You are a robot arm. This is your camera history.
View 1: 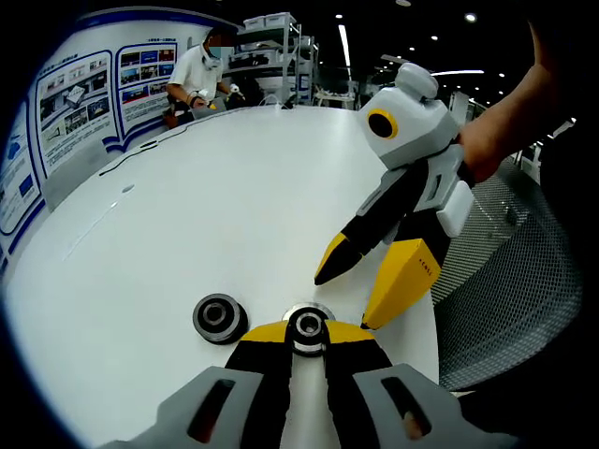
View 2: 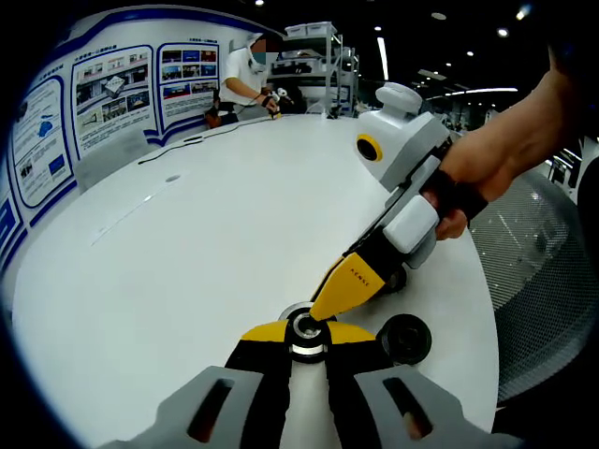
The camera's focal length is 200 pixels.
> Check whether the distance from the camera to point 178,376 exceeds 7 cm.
yes
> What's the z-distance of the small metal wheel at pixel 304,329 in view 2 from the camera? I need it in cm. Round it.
approximately 12 cm
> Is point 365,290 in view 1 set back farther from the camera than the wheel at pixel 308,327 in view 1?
yes
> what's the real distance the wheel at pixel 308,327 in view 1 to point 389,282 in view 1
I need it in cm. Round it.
approximately 8 cm
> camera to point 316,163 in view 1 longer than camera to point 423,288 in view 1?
yes
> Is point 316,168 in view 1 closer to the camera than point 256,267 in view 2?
no
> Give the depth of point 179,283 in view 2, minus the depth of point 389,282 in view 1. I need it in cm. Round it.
8 cm
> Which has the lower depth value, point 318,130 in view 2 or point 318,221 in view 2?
point 318,221 in view 2
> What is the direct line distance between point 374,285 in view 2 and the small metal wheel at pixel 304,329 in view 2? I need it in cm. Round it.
approximately 6 cm
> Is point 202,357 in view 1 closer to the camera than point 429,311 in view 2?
yes
